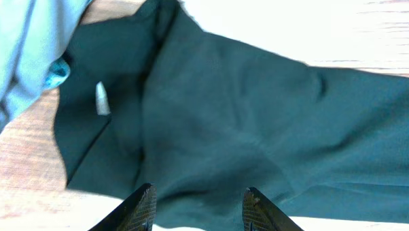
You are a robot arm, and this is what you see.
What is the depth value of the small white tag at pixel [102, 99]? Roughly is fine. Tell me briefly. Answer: About 21 centimetres from the camera.
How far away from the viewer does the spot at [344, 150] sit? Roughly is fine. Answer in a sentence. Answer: It's roughly 25 centimetres from the lens.
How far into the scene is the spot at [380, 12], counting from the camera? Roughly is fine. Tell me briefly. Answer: About 22 centimetres from the camera.
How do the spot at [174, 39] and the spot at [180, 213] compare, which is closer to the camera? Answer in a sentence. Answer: The spot at [174, 39] is closer to the camera.
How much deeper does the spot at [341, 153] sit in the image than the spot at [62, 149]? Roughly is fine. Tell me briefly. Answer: Around 4 centimetres, I think.
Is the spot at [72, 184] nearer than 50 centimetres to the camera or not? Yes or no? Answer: Yes
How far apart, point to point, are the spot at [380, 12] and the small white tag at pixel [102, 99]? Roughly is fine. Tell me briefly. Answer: Roughly 28 centimetres.
